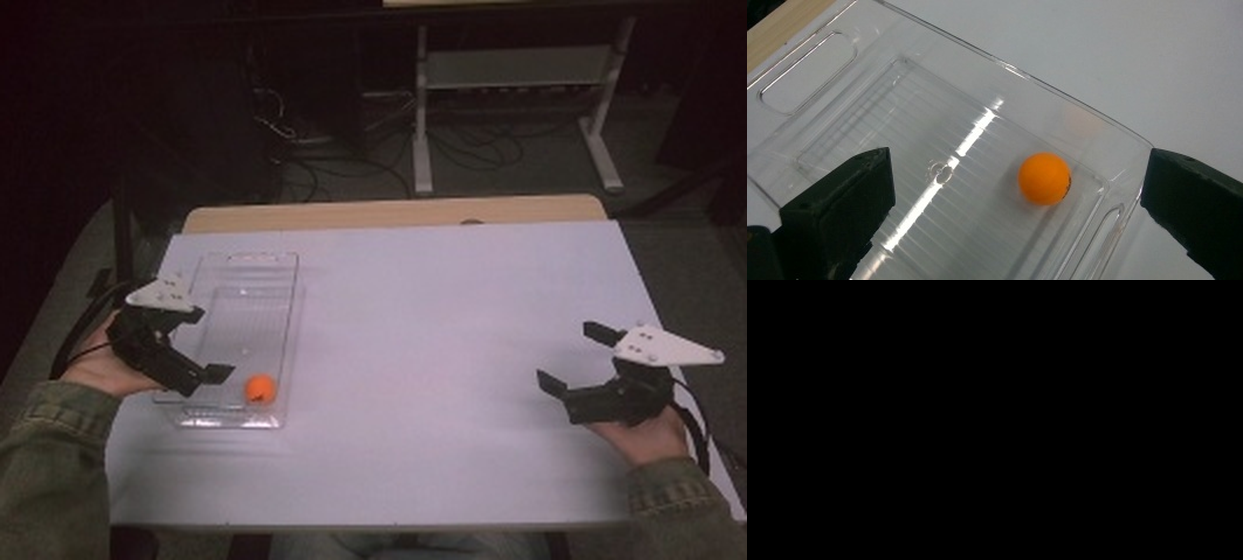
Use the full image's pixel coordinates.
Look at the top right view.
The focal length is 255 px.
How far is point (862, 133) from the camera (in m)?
0.252
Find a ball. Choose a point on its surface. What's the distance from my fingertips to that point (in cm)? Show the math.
Where the fingertips would meet: pixel (1017, 156), depth ≈ 11.4 cm
Ball: pixel (1046, 177), depth ≈ 18.1 cm
Forward = object depth - fingertip depth = 18.1 - 11.4 = 6.7 cm
Right of the fingertips ≈ 2.7 cm
Down from the fingertips ≈ 1.9 cm
Distance = √(forward² + right² + down²) = √(6.7² + 2.7² + 1.9²) = 7.5 cm
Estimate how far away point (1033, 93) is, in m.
0.259
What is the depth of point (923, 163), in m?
0.236
